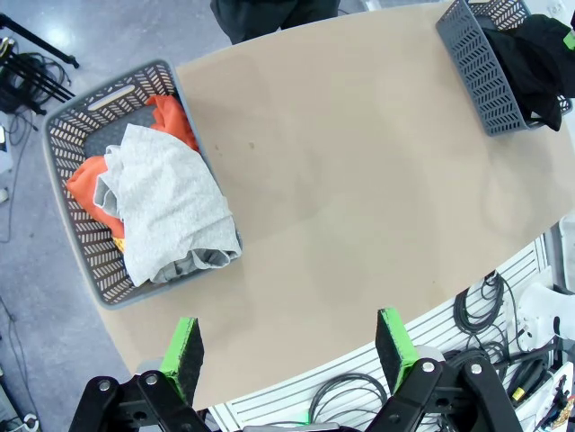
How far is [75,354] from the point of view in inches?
52.65

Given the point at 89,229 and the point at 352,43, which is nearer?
the point at 89,229

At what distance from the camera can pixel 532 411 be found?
72.4 cm

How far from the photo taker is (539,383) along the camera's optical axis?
2.436 feet

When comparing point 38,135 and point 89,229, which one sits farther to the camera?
point 38,135

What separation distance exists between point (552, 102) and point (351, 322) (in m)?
0.560

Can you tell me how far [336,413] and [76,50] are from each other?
195.1 cm

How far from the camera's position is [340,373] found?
71.1cm

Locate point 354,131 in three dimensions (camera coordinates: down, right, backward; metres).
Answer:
(-0.152, 0.121, -0.553)

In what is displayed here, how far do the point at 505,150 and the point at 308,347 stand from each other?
586 millimetres

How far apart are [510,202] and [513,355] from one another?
1.683ft

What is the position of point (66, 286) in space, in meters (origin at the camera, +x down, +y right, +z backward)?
(0.341, -1.095, -1.332)

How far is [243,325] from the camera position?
54.1 centimetres

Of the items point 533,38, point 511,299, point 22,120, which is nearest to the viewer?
point 533,38

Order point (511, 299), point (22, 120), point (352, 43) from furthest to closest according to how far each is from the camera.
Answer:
1. point (22, 120)
2. point (511, 299)
3. point (352, 43)

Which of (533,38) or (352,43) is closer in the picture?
(533,38)

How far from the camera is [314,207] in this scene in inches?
21.58

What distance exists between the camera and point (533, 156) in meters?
0.602

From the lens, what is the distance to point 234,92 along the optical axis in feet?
1.739

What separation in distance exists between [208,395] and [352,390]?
14.30 inches

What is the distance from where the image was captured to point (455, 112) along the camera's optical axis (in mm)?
575

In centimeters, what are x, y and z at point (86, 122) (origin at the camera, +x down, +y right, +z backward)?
(-15.9, -33.3, -45.5)

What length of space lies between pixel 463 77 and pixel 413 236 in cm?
35.8
